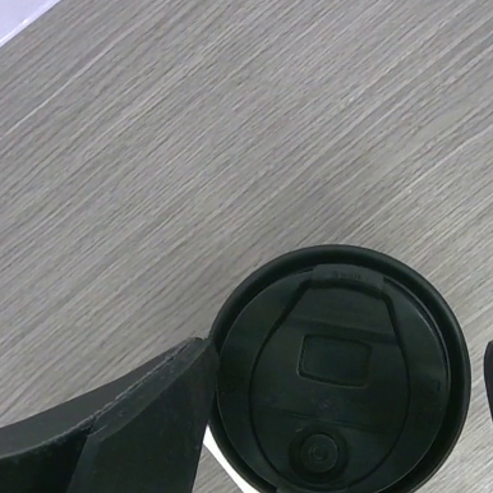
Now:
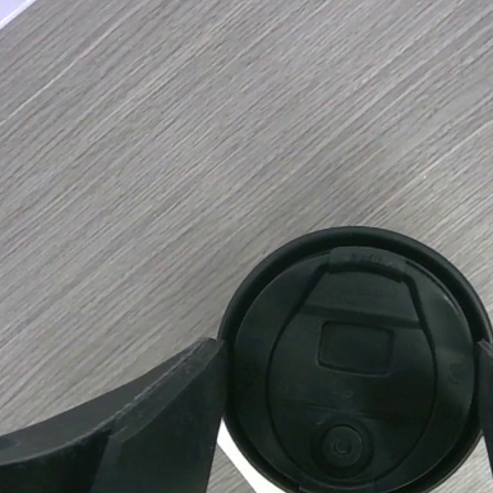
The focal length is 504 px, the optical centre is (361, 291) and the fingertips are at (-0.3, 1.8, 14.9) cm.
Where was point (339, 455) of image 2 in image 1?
[315, 461]
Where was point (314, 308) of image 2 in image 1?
[297, 321]
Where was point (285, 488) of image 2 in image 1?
out of view
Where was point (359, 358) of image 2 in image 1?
[337, 370]
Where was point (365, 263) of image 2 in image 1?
[346, 281]
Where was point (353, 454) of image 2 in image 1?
[329, 460]
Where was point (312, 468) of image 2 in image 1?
[289, 473]
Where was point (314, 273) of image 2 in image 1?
[298, 289]
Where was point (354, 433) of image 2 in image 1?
[330, 441]
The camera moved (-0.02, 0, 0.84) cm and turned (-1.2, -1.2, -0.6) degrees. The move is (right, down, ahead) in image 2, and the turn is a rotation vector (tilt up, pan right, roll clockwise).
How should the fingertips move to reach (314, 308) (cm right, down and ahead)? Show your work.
In image 1: (297, 321)
Lens distortion: small
Corrected for the turn = (297, 321) rotated by (1.2, 1.2, 0.6) degrees = (308, 310)
Parallax in x = 308 - 314 = -6 px, too small to triangulate
Depth ≈ 14.5 cm
Right of the camera = (x - centre x) · depth / focal length = (314 - 361) · 14.5 / 504 = -1.4 cm
Down from the camera = (y - centre y) · depth / focal length = (308 - 291) · 14.5 / 504 = 0.5 cm
From the fingertips = (right, down, depth) - fingertips = (-1.4, 0.5, 14.5) - (-0.3, 1.8, 14.9) = (-1.1, -1.3, -0.4) cm
Between the fingers? maybe
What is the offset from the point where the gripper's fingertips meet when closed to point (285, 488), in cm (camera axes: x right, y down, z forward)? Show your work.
In image 1: out of view, so can't triangulate
Depth ≈ 15.0 cm
Right of the camera = (x - centre x) · depth / focal length = (285 - 361) · 15.0 / 504 = -2.3 cm
Down from the camera = (y - centre y) · depth / focal length = (488 - 291) · 15.0 / 504 = 5.9 cm
From the fingertips = (right, down, depth) - fingertips = (-2.3, 5.9, 15.0) - (-0.3, 1.8, 14.9) = (-2.0, 4.1, 0.1) cm
Between the fingers? no
